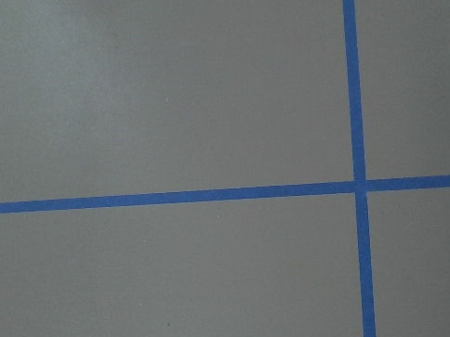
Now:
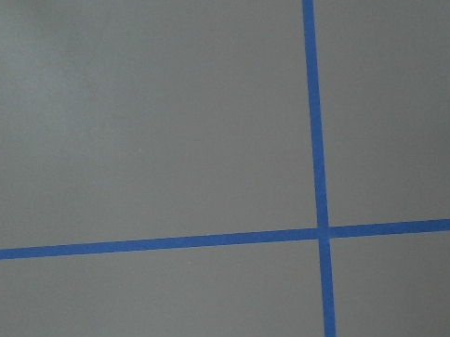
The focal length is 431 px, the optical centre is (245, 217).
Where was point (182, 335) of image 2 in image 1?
[210, 292]
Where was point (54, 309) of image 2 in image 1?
[74, 265]
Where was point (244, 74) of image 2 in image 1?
[279, 21]
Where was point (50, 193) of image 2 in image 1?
[72, 144]
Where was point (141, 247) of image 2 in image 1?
[168, 200]
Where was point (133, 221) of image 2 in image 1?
[159, 173]
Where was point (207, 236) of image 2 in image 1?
[238, 189]
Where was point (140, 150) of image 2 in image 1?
[168, 100]
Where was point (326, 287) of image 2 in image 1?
[363, 242]
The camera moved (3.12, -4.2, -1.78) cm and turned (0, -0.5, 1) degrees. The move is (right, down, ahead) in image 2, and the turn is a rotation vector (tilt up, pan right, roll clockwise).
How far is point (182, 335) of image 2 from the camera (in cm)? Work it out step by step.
In image 1: (210, 292)
Lens distortion: small
Without the rotation = (210, 292) rotated by (0, 0.5, -1) degrees = (215, 293)
Parallax in y = 293 − 335 = -42 px
Pixels from centre = 293 − 217 = 76 px
Depth = (focal length × move down − pixels from centre × move ahead) / parallax = (431 × (-4.2) − 76 × (-1.78)) / (-42) = (-1810.2 − (-135.28)) / (-42) = -1674.92 / (-42) = 39.9 cm
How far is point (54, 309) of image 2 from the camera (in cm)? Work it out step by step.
In image 1: (74, 265)
Lens distortion: small
Without the rotation = (74, 265) rotated by (0, 0.5, -1) degrees = (79, 268)
Parallax in y = 268 − 309 = -41 px
Pixels from centre = 268 − 217 = 51 px
Depth = (focal length × move down − pixels from centre × move ahead) / parallax = (431 × (-4.2) − 51 × (-1.78)) / (-41) = (-1810.2 − (-90.78)) / (-41) = -1719.42 / (-41) = 41.9 cm
